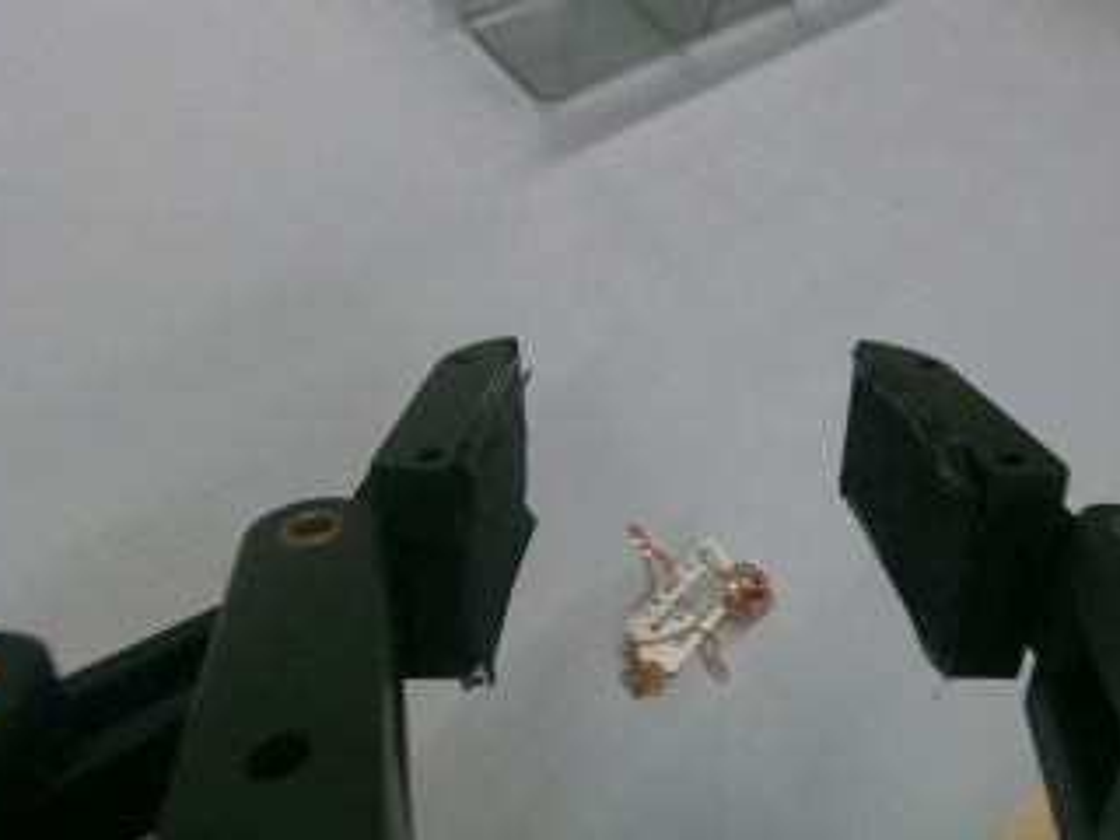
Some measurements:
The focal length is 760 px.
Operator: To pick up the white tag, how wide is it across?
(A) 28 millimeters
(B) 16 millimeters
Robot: (B) 16 millimeters
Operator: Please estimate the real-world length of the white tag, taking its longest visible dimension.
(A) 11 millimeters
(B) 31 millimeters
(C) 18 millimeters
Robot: (B) 31 millimeters
